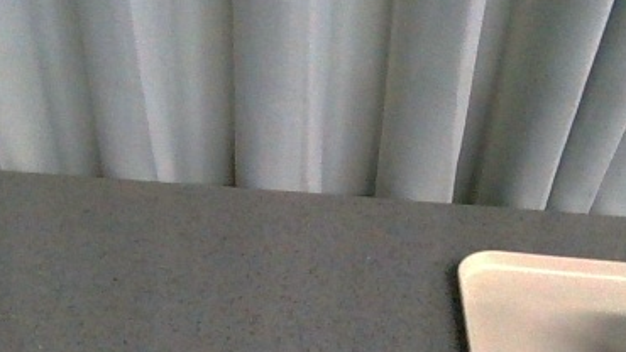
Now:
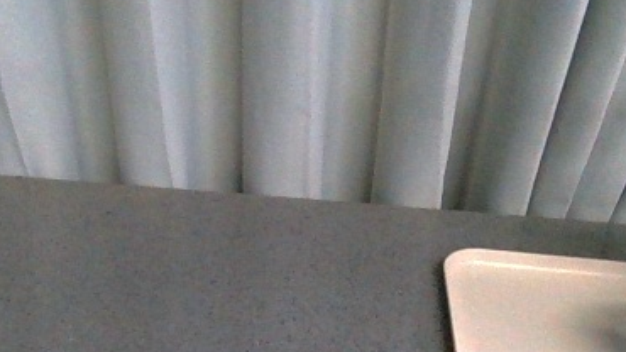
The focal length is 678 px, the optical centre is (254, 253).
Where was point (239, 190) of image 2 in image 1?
[231, 182]
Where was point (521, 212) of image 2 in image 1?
[541, 205]
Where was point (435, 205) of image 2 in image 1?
[446, 197]
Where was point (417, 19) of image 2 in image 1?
out of view
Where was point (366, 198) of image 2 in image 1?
[370, 189]
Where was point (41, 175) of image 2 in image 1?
[14, 167]
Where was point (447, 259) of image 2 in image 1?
[462, 264]
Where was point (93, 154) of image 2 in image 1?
[72, 146]
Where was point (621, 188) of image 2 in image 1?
out of view
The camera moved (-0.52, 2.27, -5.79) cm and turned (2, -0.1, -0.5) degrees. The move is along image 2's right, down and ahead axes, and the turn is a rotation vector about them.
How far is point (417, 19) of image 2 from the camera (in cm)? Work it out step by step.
Same point in image 1: out of view, so can't triangulate
Estimated depth ≈ 56.3 cm
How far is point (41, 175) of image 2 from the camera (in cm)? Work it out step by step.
Same point in image 1: (14, 167)
Lens distortion: small
Corrected for the turn = (14, 167) rotated by (-2, 0.1, 0.5) degrees = (17, 189)
Disparity in x = 17 - 41 = -24 px
Pixels from centre = 17 - 254 = -237 px
Depth = (focal length * move right - pixels from centre * move ahead) / disparity = (678 * (-0.52) - (-237) * (-5.79)) / (-24) = (-352.56 - 1372.23) / (-24) = -1724.79 / (-24) = 71.9 cm
